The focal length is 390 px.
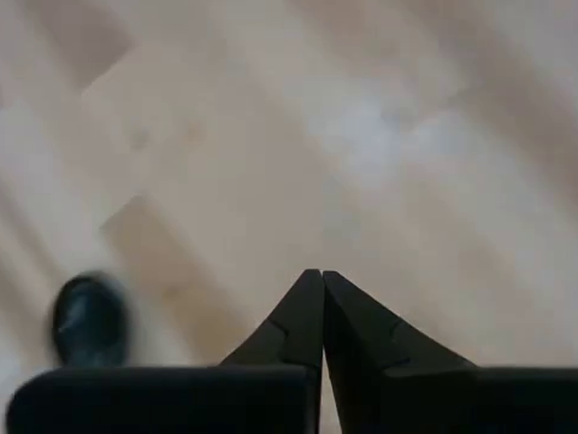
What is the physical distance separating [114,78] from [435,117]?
0.196 m

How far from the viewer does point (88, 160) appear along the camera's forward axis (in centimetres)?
24.3

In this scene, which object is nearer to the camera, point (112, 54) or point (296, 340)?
point (296, 340)

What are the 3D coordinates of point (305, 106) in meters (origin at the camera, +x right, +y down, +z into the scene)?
(0.009, -0.065, 0.232)

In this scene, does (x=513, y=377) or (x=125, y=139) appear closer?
(x=513, y=377)

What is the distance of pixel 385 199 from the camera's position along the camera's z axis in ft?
0.740

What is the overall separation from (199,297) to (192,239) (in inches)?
1.36

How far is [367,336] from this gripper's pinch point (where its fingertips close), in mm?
41

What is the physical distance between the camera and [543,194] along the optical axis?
0.218 meters

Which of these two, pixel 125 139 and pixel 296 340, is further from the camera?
pixel 125 139

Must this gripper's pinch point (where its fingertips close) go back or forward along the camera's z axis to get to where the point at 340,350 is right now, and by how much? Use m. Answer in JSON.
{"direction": "back", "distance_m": 0.027}

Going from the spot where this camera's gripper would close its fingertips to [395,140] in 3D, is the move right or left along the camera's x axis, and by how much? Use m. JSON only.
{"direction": "right", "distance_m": 0.052}

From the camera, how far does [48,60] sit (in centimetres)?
24.8

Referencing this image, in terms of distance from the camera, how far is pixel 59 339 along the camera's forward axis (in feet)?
0.740

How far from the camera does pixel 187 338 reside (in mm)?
232

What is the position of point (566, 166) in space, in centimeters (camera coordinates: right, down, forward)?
(15.4, -2.8, 21.8)

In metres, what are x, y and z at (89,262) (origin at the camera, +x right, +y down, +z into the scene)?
(-0.123, 0.028, 0.239)

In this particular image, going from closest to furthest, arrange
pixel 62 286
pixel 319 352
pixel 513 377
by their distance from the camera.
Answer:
pixel 513 377
pixel 319 352
pixel 62 286

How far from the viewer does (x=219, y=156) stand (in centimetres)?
23.5

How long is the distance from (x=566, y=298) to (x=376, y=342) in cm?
20.3

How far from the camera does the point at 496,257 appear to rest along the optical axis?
21.8 centimetres

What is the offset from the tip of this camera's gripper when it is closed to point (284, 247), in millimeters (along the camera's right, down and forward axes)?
(-12, -1, 120)

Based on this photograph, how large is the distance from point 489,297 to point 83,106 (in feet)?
0.879

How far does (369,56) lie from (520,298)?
16.2 centimetres

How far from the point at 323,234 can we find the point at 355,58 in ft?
0.345

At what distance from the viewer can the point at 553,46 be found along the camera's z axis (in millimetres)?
222

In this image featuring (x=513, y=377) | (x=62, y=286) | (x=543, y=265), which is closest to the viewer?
(x=513, y=377)
